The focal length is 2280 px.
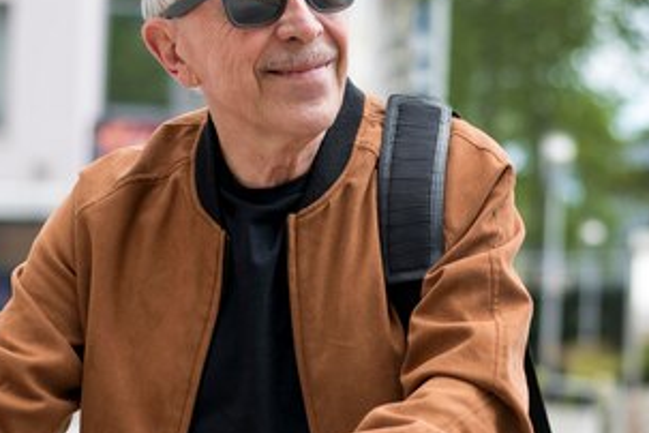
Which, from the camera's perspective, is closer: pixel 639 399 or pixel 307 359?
pixel 307 359

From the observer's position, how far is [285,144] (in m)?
2.64

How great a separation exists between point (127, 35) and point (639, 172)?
24.7 metres

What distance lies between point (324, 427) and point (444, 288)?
0.69ft

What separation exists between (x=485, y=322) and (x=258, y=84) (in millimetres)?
399

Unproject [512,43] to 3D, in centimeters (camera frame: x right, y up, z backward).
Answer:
(382, 349, -4612)

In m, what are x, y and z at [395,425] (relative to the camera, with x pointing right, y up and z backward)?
(0.07, -0.21, -2.28)

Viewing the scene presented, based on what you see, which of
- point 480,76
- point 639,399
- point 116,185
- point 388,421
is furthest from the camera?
point 480,76

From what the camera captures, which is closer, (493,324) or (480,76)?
(493,324)

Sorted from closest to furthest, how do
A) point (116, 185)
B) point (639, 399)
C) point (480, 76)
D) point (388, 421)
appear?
point (388, 421) → point (116, 185) → point (639, 399) → point (480, 76)

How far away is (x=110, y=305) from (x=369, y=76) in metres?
37.5

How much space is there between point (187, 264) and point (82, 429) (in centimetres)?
24

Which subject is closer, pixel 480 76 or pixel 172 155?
pixel 172 155

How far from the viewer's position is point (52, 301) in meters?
2.73

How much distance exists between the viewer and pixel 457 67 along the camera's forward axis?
4640 centimetres

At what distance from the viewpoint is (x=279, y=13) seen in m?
2.57

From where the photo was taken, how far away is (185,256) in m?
2.65

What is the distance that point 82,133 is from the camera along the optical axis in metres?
29.8

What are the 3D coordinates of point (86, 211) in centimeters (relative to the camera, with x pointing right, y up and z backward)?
(-28, 1, -273)

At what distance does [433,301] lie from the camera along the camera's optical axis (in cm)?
248

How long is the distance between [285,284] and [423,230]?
172mm

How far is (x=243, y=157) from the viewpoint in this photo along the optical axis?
2.67m

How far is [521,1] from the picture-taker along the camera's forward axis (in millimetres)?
45793
